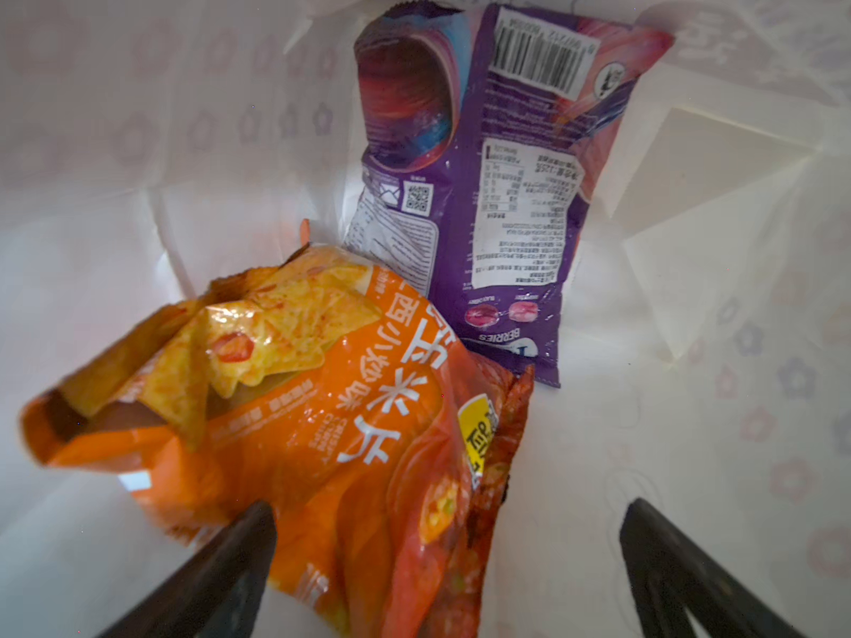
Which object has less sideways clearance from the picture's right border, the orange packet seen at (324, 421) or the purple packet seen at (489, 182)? The purple packet.
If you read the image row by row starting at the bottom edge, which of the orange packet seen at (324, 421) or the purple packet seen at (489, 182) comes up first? The orange packet.
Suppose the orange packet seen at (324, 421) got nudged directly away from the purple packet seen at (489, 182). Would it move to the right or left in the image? Left.
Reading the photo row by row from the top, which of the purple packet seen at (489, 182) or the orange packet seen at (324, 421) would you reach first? The purple packet.
